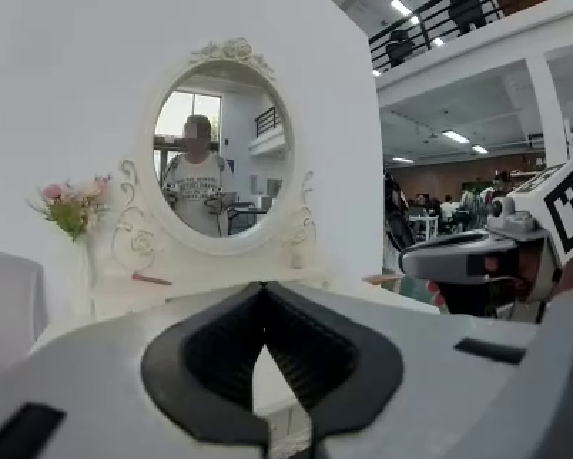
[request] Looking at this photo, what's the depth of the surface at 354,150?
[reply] 36.1 inches.
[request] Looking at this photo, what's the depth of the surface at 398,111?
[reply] 128.8 inches.
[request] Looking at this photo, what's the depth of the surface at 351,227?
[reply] 37.3 inches.
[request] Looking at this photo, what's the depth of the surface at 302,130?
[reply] 29.0 inches.
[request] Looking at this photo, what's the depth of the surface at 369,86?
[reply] 38.7 inches.
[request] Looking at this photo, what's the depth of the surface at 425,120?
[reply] 142.9 inches.
